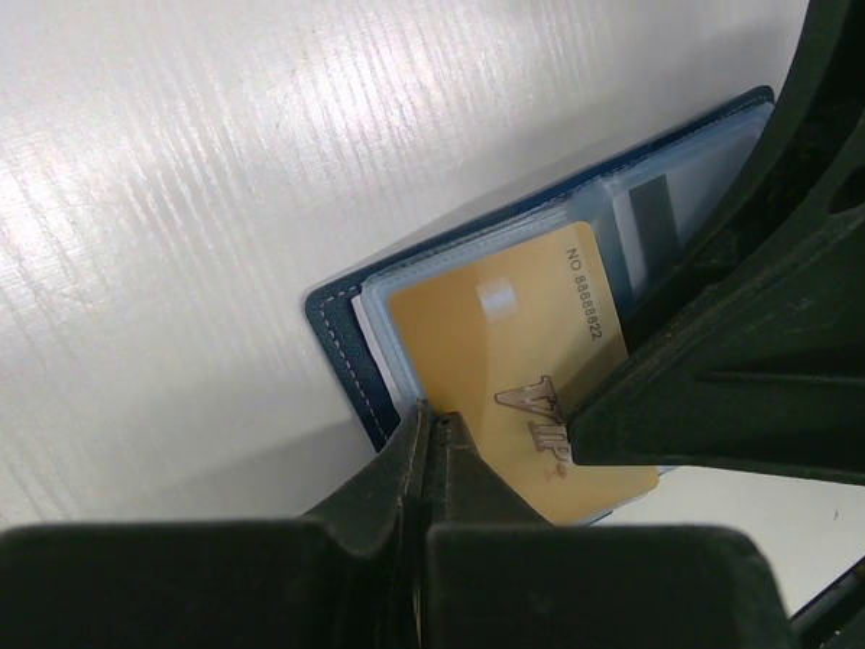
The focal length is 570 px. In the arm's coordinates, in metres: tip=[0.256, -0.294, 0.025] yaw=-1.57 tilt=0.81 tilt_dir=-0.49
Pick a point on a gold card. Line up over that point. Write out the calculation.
Gold card: at (509, 336)
Going straight down, the gripper lands at: (429, 416)
Offset right in the image ≈ 0.016 m
Offset up in the image ≈ 0.023 m
Image right, in the arm's axes = (cos(yaw), sin(yaw)) = (cos(-1.57), sin(-1.57)) = (0.001, -1.000)
Image up, in the arm's axes = (-sin(yaw), cos(yaw)) = (1.000, 0.001)
Move = offset right × image right + offset up × image up = 0.016 × (0.001, -1.000) + 0.023 × (1.000, 0.001) = (0.023, -0.016) m
Target = tip + move = (0.256, -0.294) + (0.023, -0.016) = (0.279, -0.310) m
Distance to move = √(0.023² + (-0.016)²) = 0.028 m
Lined up before the move (within 0.02 m)? 0.028 ≥ 0.02, so no
